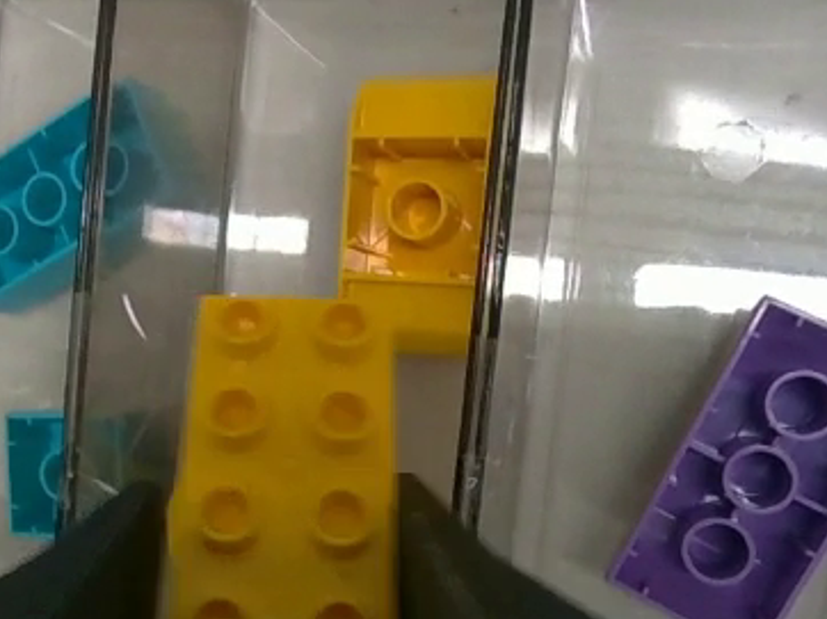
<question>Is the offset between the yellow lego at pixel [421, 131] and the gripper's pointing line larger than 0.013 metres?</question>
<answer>Yes.</answer>
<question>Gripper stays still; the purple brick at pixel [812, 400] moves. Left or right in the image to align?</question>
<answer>Left.</answer>
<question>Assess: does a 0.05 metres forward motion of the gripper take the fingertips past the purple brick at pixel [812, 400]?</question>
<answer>Yes.</answer>
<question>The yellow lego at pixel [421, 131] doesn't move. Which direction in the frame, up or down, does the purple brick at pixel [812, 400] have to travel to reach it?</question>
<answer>Up.</answer>
